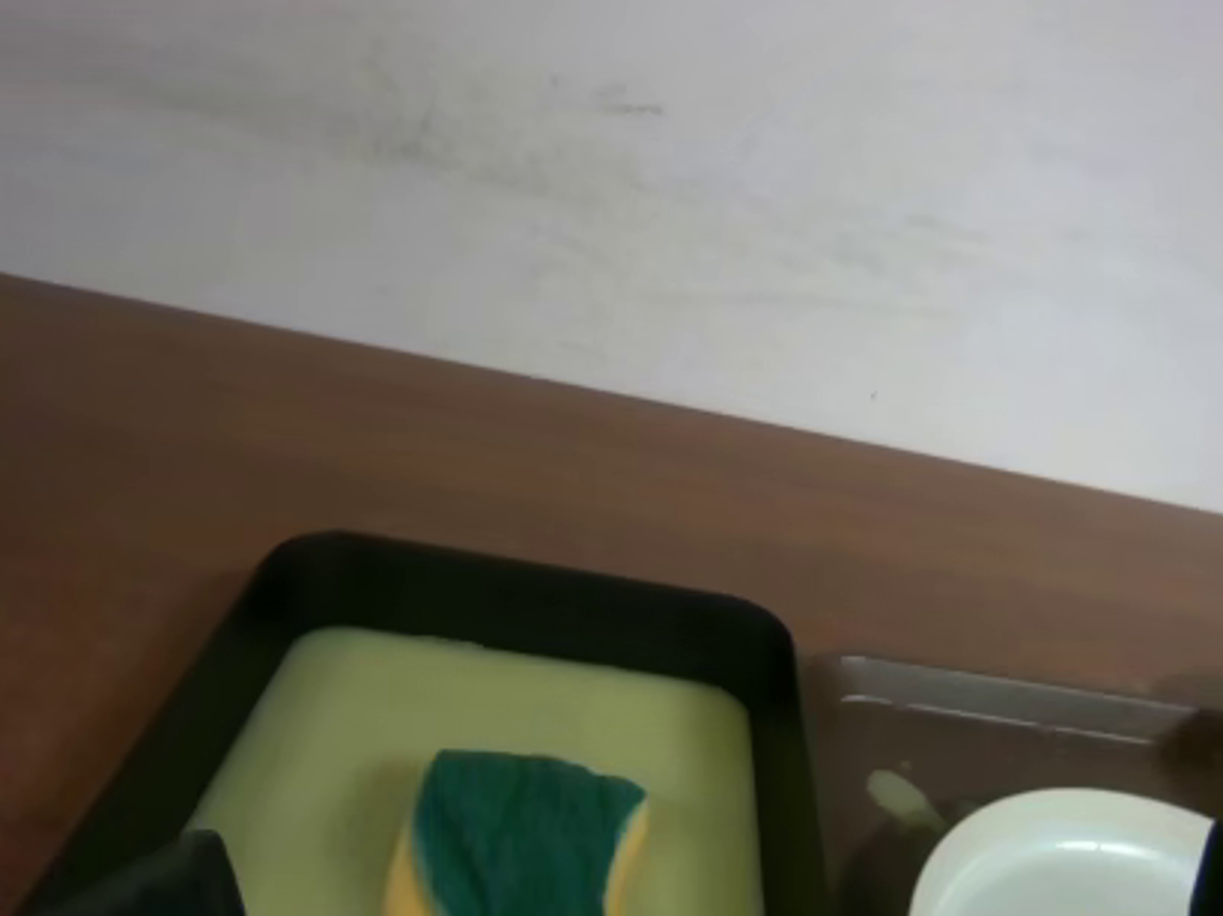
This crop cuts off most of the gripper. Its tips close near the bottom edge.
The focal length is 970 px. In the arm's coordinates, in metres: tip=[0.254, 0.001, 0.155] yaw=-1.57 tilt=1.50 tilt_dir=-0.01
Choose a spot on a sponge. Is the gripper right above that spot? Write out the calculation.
Sponge: pixel (514, 860)
Where the gripper would land: below the image
Error right in the image ≈ -0.026 m
Error up in the image ≈ 0.116 m
Image right, in the arm's axes = (cos(yaw), sin(yaw)) = (cos(-1.57), sin(-1.57)) = (0.001, -1.000)
Image up, in the arm's axes = (-sin(yaw), cos(yaw)) = (1.000, 0.001)
Move = error right × image right + error up × image up = -0.026 × (0.001, -1.000) + 0.116 × (1.000, 0.001) = (0.116, 0.026) m
New position = tip + move = (0.254, 0.001) + (0.116, 0.026) = (0.370, 0.027) m
Distance to move = √(0.116² + 0.026²) = 0.119 m
Lined up (within 0.02 m)? 0.119 ≥ 0.02, so no
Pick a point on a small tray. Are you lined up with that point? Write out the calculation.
Small tray: pixel (944, 741)
Where the gripper would land: below the image
Error right in the image ≈ 0.129 m
Error up in the image ≈ 0.231 m
Image right, in the arm's axes = (cos(yaw), sin(yaw)) = (cos(-1.57), sin(-1.57)) = (0.001, -1.000)
Image up, in the arm's axes = (-sin(yaw), cos(yaw)) = (1.000, 0.001)
Move = error right × image right + error up × image up = 0.129 × (0.001, -1.000) + 0.231 × (1.000, 0.001) = (0.231, -0.129) m
New position = tip + move = (0.254, 0.001) + (0.231, -0.129) = (0.485, -0.128) m
Distance to move = √(0.231² + (-0.129)²) = 0.265 m
Lined up (within 0.02 m)? 0.265 ≥ 0.02, so no
